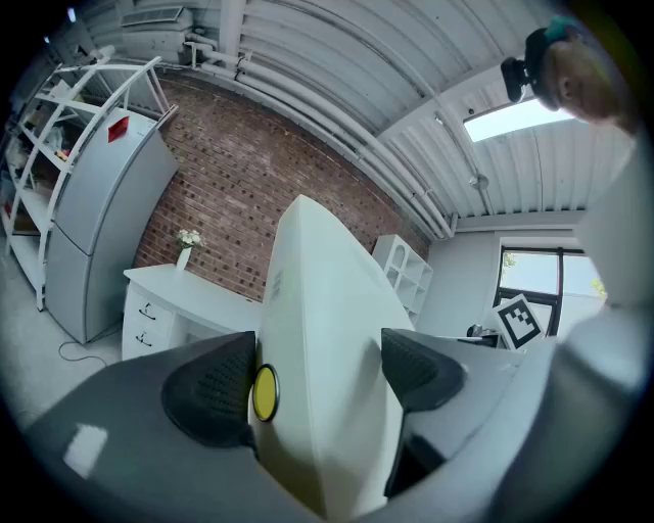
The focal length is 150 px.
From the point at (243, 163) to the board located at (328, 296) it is 5.2 ft.
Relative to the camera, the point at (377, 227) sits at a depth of 6.1 ft.
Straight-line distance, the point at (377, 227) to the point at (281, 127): 5.2 ft.
